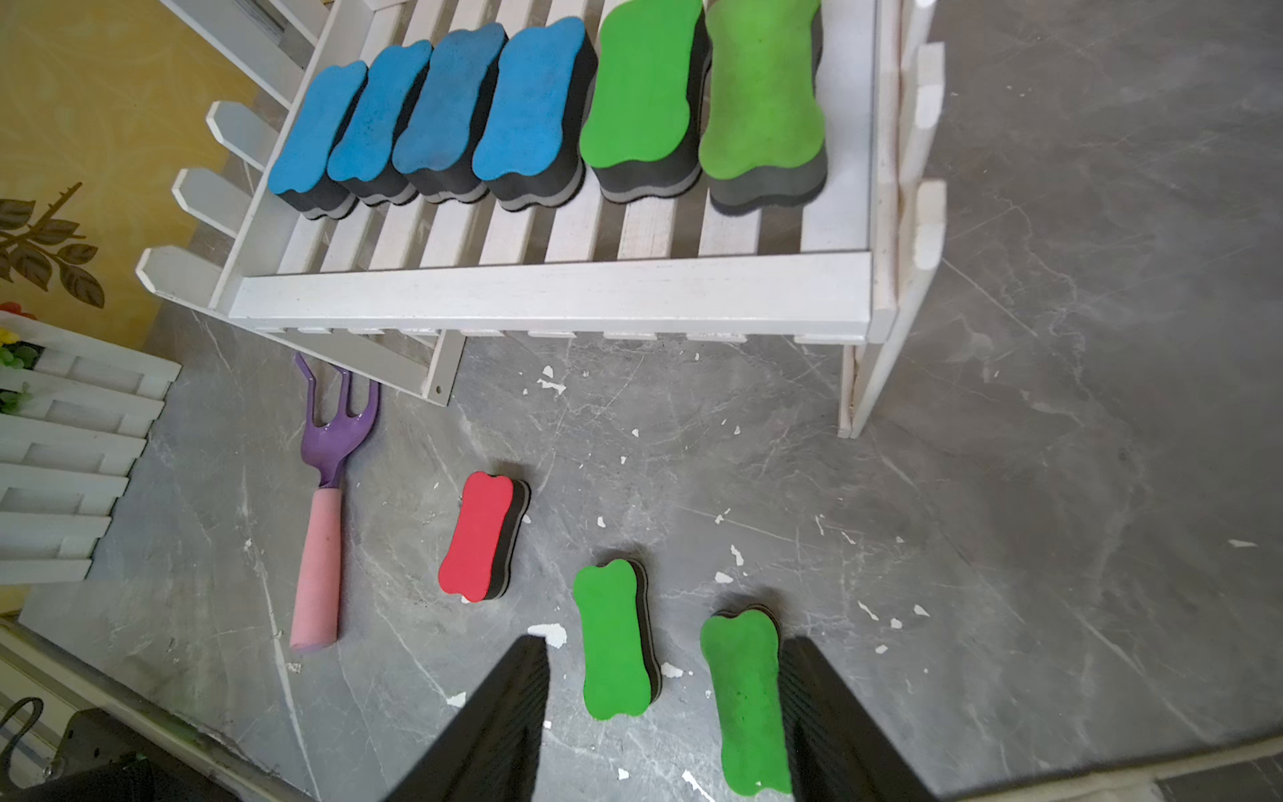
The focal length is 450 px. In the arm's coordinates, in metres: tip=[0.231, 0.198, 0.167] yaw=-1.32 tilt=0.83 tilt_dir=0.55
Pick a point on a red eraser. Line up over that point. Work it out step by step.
Red eraser: at (474, 566)
Going straight down, the gripper lands at: (745, 606)
Error right in the picture ≈ -0.163 m
Error up in the picture ≈ 0.016 m
Picture right, in the arm's axes = (cos(yaw), sin(yaw)) = (cos(-1.32), sin(-1.32)) = (0.248, -0.969)
Picture up, in the arm's axes = (-sin(yaw), cos(yaw)) = (0.969, 0.248)
Move = error right × picture right + error up × picture up = -0.163 × (0.248, -0.969) + 0.016 × (0.969, 0.248) = (-0.025, 0.162) m
Goal = tip + move = (0.231, 0.198) + (-0.025, 0.162) = (0.206, 0.360) m
Length of the move = √((-0.025)² + 0.162²) = 0.164 m
Already lined up (within 0.02 m)? 0.164 ≥ 0.02, so no
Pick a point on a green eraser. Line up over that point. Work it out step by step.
Green eraser: at (621, 675)
Going straight down, the gripper lands at: (745, 606)
Error right in the picture ≈ -0.065 m
Error up in the picture ≈ -0.034 m
Picture right, in the arm's axes = (cos(yaw), sin(yaw)) = (cos(-1.32), sin(-1.32)) = (0.248, -0.969)
Picture up, in the arm's axes = (-sin(yaw), cos(yaw)) = (0.969, 0.248)
Move = error right × picture right + error up × picture up = -0.065 × (0.248, -0.969) + (-0.034) × (0.969, 0.248) = (-0.049, 0.055) m
Goal = tip + move = (0.231, 0.198) + (-0.049, 0.055) = (0.182, 0.253) m
Length of the move = √((-0.049)² + 0.055²) = 0.074 m
Already lined up (within 0.02 m)? 0.074 ≥ 0.02, so no
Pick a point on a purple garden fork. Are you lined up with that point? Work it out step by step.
Purple garden fork: at (331, 441)
Going straight down, the gripper lands at: (745, 606)
Error right in the picture ≈ -0.321 m
Error up in the picture ≈ 0.102 m
Picture right, in the arm's axes = (cos(yaw), sin(yaw)) = (cos(-1.32), sin(-1.32)) = (0.248, -0.969)
Picture up, in the arm's axes = (-sin(yaw), cos(yaw)) = (0.969, 0.248)
Move = error right × picture right + error up × picture up = -0.321 × (0.248, -0.969) + 0.102 × (0.969, 0.248) = (0.019, 0.336) m
Goal = tip + move = (0.231, 0.198) + (0.019, 0.336) = (0.250, 0.534) m
Length of the move = √(0.019² + 0.336²) = 0.337 m
Lined up (within 0.02 m)? 0.337 ≥ 0.02, so no
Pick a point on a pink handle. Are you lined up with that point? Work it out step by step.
Pink handle: at (314, 633)
Going straight down, the gripper lands at: (745, 606)
Error right in the picture ≈ -0.286 m
Error up in the picture ≈ -0.025 m
Picture right, in the arm's axes = (cos(yaw), sin(yaw)) = (cos(-1.32), sin(-1.32)) = (0.248, -0.969)
Picture up, in the arm's axes = (-sin(yaw), cos(yaw)) = (0.969, 0.248)
Move = error right × picture right + error up × picture up = -0.286 × (0.248, -0.969) + (-0.025) × (0.969, 0.248) = (-0.095, 0.271) m
Goal = tip + move = (0.231, 0.198) + (-0.095, 0.271) = (0.136, 0.469) m
Length of the move = √((-0.095)² + 0.271²) = 0.287 m
Lined up (within 0.02 m)? 0.287 ≥ 0.02, so no
